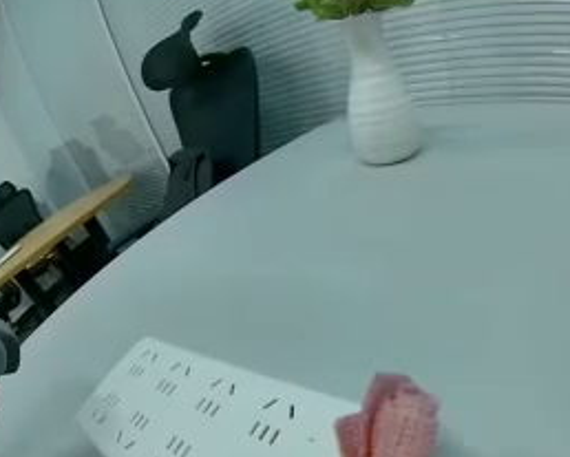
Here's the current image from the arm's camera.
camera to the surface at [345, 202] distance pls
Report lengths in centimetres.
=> 40.5 centimetres
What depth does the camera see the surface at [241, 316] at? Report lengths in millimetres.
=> 273 millimetres
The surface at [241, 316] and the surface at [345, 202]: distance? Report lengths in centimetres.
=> 19.9 centimetres
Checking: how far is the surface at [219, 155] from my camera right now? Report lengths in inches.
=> 44.8 inches
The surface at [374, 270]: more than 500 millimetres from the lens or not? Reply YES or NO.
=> NO
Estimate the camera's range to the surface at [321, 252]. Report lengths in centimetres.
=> 31.6 centimetres
